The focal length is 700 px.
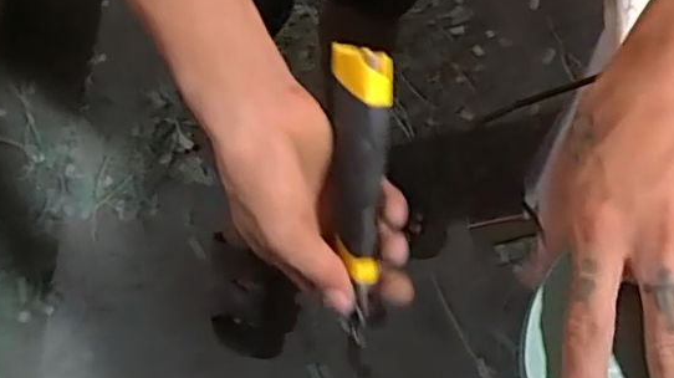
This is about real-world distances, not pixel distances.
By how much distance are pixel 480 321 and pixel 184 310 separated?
49.6 centimetres

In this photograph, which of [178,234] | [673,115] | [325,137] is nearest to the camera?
[673,115]

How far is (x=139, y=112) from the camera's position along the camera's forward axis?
4.387ft

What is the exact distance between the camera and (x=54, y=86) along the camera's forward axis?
4.532 ft

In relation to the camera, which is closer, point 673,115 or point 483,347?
point 673,115

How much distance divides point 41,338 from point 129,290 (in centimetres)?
17.3

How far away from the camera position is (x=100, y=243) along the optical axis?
127.3 centimetres

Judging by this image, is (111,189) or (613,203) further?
(111,189)

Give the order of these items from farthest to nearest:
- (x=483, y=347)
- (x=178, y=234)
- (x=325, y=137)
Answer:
(x=178, y=234), (x=483, y=347), (x=325, y=137)

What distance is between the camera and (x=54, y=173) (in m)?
1.335

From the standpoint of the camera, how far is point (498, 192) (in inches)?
47.63

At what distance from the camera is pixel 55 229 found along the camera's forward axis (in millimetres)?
1295

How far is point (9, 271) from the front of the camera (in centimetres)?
127.3

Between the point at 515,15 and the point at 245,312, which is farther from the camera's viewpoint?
the point at 515,15

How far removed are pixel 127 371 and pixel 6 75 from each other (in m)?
0.635

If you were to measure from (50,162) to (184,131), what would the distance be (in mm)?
271

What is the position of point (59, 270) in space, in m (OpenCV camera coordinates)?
(-0.496, 0.145, 1.262)

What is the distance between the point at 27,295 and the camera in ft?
4.121

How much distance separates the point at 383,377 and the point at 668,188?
0.873m

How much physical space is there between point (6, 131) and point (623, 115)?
131.1cm

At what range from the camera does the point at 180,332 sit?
1177mm

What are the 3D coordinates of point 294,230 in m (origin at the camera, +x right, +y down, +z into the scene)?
(-0.023, 0.022, 0.373)

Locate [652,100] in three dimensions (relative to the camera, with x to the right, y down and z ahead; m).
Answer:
(0.128, -0.036, 0.280)
